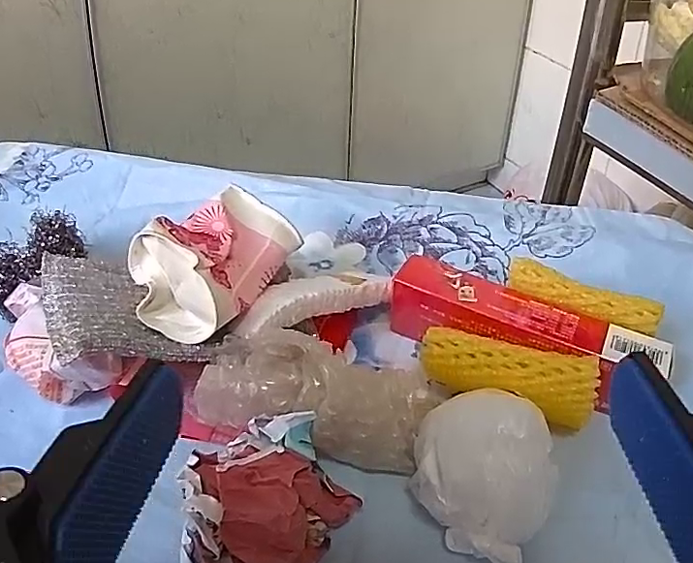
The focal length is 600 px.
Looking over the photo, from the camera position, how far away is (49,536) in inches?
2.80

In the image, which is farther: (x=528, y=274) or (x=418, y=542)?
(x=528, y=274)

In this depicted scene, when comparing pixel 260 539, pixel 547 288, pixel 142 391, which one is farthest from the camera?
pixel 547 288

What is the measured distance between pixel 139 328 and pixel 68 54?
1.935ft

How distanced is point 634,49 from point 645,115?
18.64 inches

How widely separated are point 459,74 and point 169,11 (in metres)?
0.54

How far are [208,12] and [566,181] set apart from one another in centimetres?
51.2

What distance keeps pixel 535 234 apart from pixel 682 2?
263mm

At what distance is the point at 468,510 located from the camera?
0.20 metres

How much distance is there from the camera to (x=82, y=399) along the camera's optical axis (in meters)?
0.27

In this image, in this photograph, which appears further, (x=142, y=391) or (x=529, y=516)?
(x=529, y=516)

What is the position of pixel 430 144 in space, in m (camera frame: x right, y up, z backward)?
(0.156, 0.253, -1.081)

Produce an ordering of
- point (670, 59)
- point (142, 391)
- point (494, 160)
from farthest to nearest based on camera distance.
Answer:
point (494, 160) > point (670, 59) > point (142, 391)

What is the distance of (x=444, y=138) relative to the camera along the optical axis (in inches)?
43.01

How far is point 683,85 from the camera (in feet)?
1.32

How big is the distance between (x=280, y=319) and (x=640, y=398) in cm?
17.5

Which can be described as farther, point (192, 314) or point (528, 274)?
point (528, 274)

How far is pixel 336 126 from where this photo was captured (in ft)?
3.12

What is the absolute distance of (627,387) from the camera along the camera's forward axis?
0.354ft

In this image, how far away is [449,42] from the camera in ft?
3.13

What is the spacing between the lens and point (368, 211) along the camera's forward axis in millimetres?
353

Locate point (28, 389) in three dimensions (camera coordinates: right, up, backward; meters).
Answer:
(-0.159, -0.058, -0.267)

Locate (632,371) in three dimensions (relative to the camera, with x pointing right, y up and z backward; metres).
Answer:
(0.055, -0.019, -0.106)
